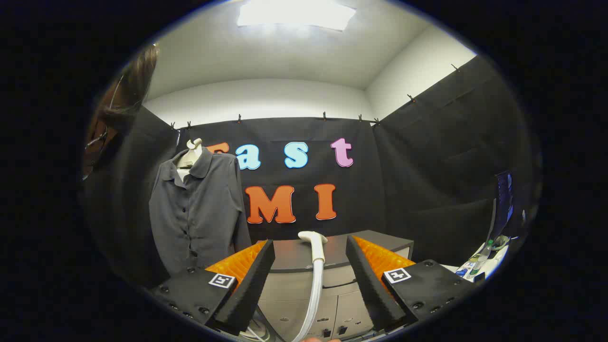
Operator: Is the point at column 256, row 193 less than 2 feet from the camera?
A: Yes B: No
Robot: B
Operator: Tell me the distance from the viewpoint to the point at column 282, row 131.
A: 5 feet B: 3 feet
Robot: A
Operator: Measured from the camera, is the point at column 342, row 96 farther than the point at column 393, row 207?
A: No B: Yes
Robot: B
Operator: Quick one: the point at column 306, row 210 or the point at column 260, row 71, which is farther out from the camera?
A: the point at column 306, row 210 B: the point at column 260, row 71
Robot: B
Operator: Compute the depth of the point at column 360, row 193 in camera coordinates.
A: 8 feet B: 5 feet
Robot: B
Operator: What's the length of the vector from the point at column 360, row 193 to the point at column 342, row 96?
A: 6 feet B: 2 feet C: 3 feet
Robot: A
